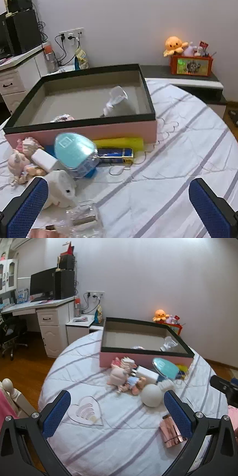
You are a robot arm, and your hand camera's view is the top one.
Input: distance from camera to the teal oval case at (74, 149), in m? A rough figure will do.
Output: It's roughly 0.23 m from the lens.
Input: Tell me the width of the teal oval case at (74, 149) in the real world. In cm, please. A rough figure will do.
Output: It measures about 5 cm.
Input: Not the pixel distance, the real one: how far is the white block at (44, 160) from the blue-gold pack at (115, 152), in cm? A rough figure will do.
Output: About 11 cm apart.
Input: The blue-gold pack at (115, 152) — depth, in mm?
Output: Estimated at 258 mm.
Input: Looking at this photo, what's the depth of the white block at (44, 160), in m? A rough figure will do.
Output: Estimated at 0.23 m.
